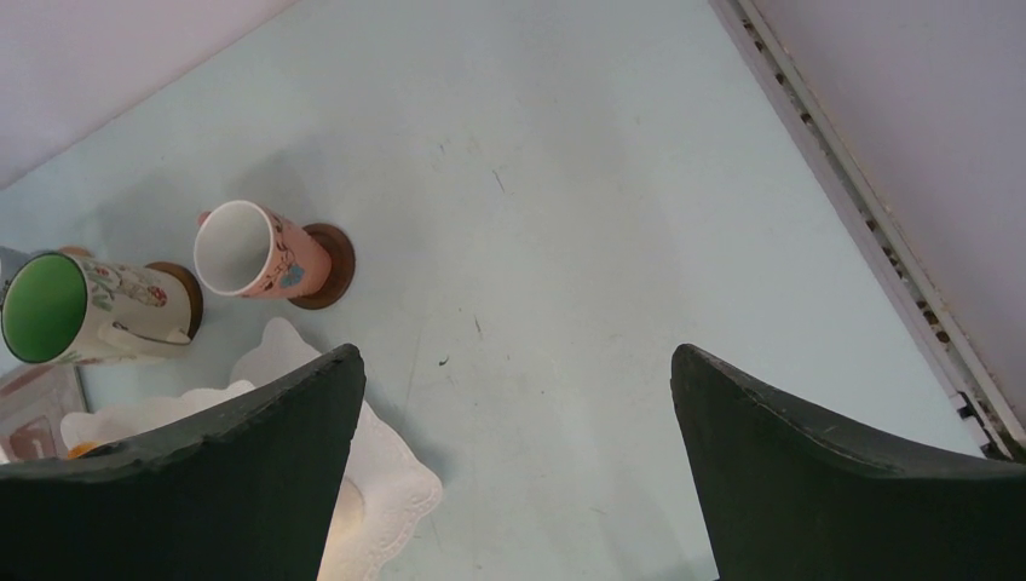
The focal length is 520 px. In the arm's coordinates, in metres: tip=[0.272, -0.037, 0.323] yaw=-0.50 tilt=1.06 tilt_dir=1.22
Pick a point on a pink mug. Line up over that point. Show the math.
Pink mug: at (280, 251)
Going straight down, the gripper lands at: (612, 368)
Gap right in the image ≈ -0.262 m
Gap up in the image ≈ 0.097 m
Image right, in the arm's axes = (cos(yaw), sin(yaw)) = (cos(-0.50), sin(-0.50)) = (0.878, -0.479)
Image up, in the arm's axes = (-sin(yaw), cos(yaw)) = (0.479, 0.878)
Move = gap right * image right + gap up * image up = -0.262 * (0.878, -0.479) + 0.097 * (0.479, 0.878) = (-0.184, 0.211) m
Target = tip + move = (0.272, -0.037) + (-0.184, 0.211) = (0.088, 0.174) m
Length of the move = sqrt((-0.184)^2 + 0.211^2) = 0.280 m
Already lined up (within 0.02 m)? 0.280 >= 0.02, so no
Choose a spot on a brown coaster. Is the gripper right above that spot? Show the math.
Brown coaster: at (329, 236)
Going straight down, the gripper lands at: (612, 368)
Gap right in the image ≈ -0.281 m
Gap up in the image ≈ 0.136 m
Image right, in the arm's axes = (cos(yaw), sin(yaw)) = (cos(-0.50), sin(-0.50)) = (0.878, -0.479)
Image up, in the arm's axes = (-sin(yaw), cos(yaw)) = (0.479, 0.878)
Move = gap right * image right + gap up * image up = -0.281 * (0.878, -0.479) + 0.136 * (0.479, 0.878) = (-0.182, 0.254) m
Target = tip + move = (0.272, -0.037) + (-0.182, 0.254) = (0.090, 0.217) m
Length of the move = sqrt((-0.182)^2 + 0.254^2) = 0.312 m
Lined up (within 0.02 m)? 0.312 >= 0.02, so no
